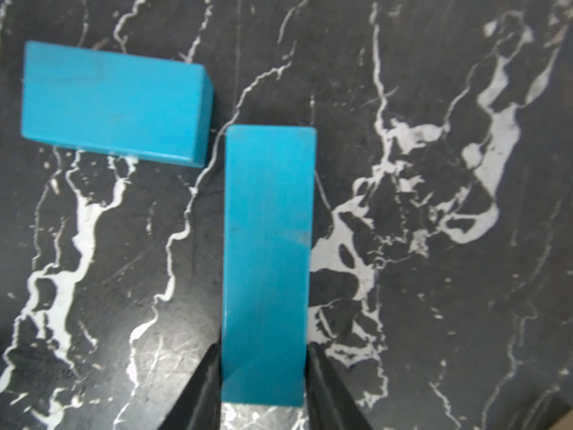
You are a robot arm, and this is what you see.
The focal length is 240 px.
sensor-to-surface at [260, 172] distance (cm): 8
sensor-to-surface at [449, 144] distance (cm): 10
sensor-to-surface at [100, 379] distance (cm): 9
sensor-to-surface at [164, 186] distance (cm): 9
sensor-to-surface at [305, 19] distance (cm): 9
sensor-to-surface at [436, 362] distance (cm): 10
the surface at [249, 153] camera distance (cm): 8
